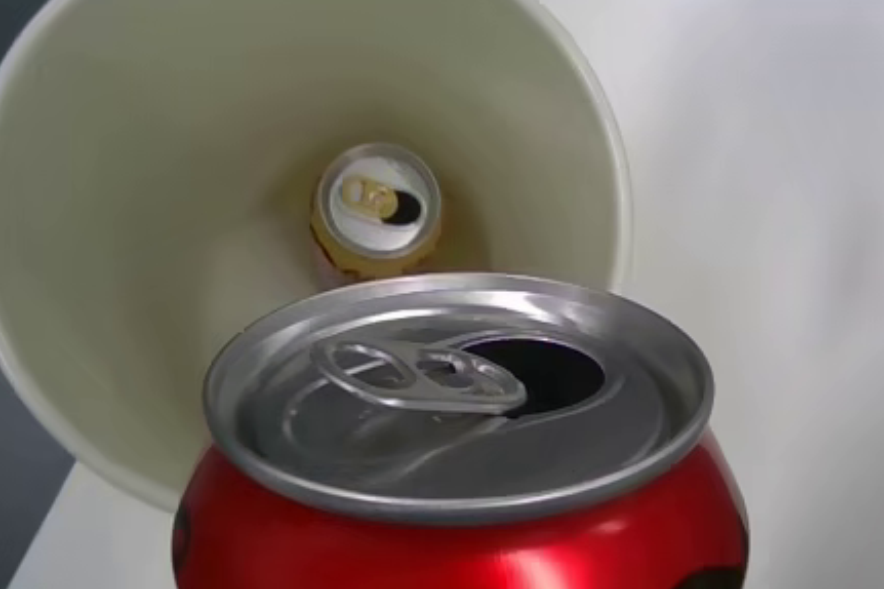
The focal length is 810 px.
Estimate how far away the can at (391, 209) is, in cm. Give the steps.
Actual span ≈ 6.0 cm
Opposite edges: (311, 214), (443, 207)
Span in pixels = √((443 - 311)² + (214 - 207)²) = 132 px
Depth = focal length × actual span / span in pixels = 810 × 6.0 / 132 = 36.8 cm
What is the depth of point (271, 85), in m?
0.358
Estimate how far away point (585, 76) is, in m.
0.277
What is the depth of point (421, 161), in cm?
38.1
